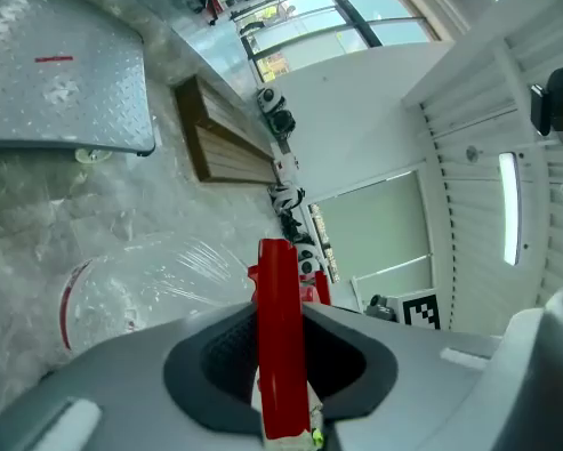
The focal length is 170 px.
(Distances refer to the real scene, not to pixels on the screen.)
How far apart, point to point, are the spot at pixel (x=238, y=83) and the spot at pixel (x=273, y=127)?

Around 1.06 m.

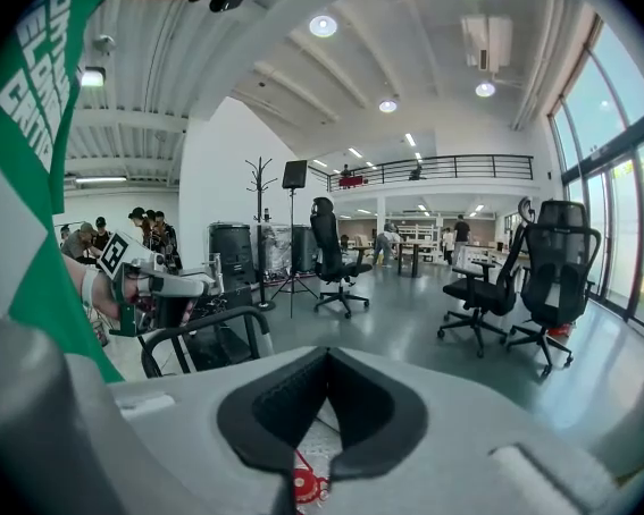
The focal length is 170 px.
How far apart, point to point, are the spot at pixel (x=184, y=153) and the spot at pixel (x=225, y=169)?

Around 0.66 m.

